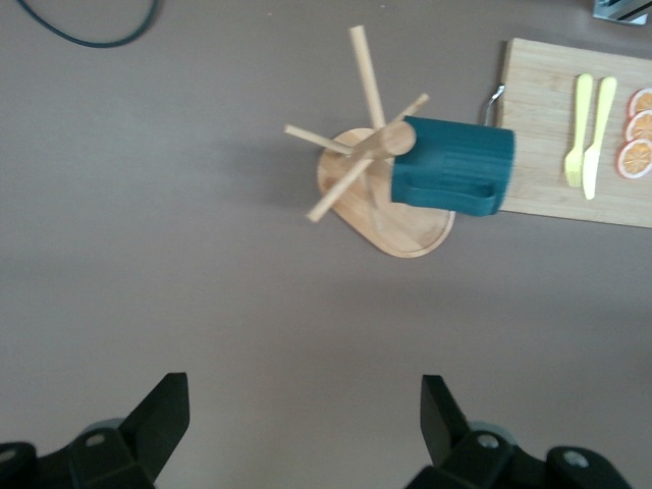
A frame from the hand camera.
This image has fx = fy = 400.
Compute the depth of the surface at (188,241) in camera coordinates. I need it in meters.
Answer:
0.568 m
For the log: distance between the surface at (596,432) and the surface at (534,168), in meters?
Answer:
0.474 m
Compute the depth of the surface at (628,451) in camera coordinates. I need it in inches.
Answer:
27.0 in
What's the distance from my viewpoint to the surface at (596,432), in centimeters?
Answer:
67.6 cm
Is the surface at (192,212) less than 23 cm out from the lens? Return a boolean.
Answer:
false
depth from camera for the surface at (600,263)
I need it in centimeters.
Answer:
62.9 cm
